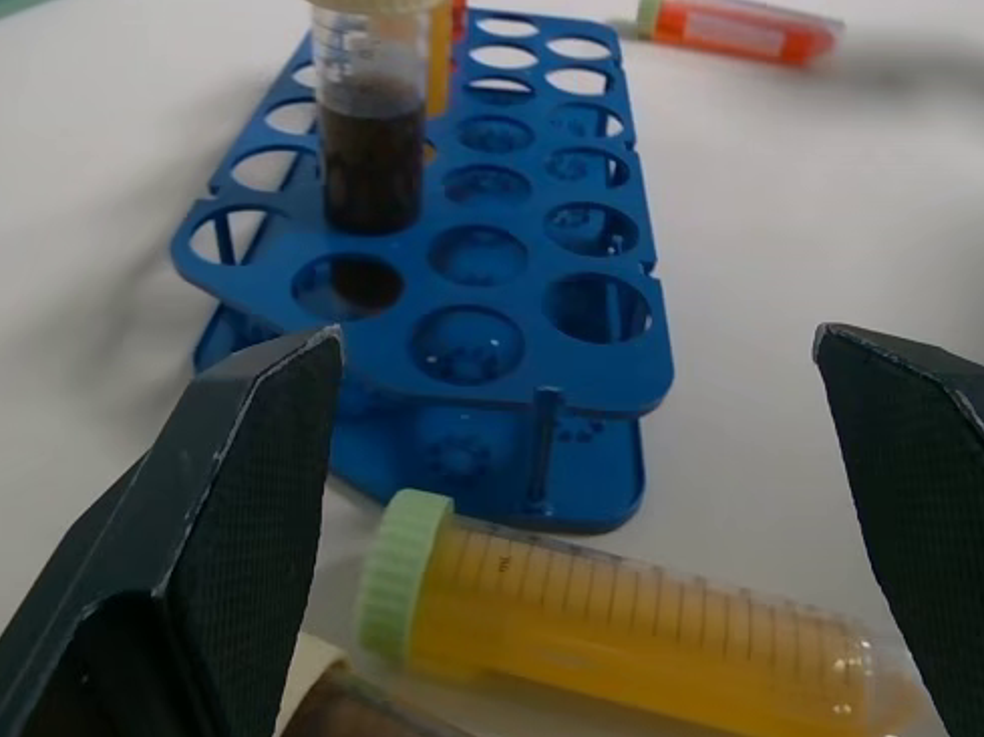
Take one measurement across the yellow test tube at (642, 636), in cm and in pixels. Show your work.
True size: about 2.7 cm
Opposite edges: (622, 704), (662, 571)
Apparent size = sqrt((662 - 622)^2 + (704 - 571)^2) = 139 px
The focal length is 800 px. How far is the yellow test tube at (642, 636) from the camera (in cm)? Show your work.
Distance from the camera = focal length * true size / apparent size = 800 * 2.7 / 139 = 15.5 cm
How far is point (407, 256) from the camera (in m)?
0.209
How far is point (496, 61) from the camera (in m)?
0.356
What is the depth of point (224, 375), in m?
0.079
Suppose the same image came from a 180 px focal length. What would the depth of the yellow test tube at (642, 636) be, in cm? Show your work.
Distance from the camera = focal length * true size / apparent size = 180 * 2.7 / 139 = 3.5 cm
